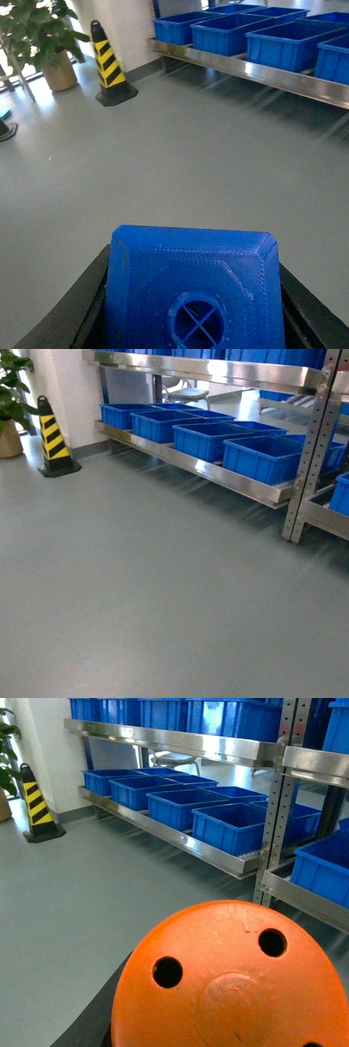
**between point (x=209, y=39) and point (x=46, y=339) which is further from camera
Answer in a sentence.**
Point (x=209, y=39) is further away.

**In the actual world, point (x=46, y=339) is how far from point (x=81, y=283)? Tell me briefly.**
~13 millimeters

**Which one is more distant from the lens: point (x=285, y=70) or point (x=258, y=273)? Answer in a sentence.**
Point (x=285, y=70) is more distant.

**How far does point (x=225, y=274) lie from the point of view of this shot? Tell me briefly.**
Roughly 69 millimeters from the viewpoint.

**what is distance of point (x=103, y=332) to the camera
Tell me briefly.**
Roughly 68 millimeters.

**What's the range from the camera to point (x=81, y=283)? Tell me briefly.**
Somewhere near 61 millimeters.

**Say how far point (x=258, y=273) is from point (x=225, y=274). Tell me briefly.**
About 8 millimeters apart.

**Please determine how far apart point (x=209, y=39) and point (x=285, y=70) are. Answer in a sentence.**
It's about 636 millimeters.

